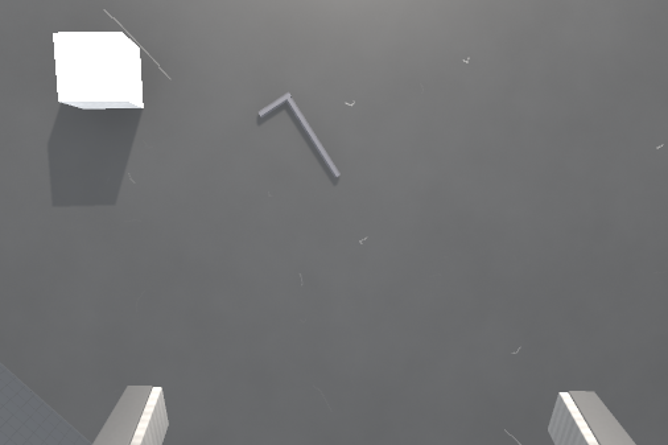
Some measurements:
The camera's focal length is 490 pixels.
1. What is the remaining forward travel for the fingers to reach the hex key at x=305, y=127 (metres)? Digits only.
0.191
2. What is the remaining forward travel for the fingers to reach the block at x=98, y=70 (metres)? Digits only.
0.163
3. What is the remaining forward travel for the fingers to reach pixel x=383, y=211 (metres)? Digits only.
0.182
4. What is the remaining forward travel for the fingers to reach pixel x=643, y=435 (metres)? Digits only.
0.146
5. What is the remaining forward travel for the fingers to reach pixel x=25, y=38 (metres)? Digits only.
0.197
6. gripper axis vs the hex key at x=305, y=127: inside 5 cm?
yes
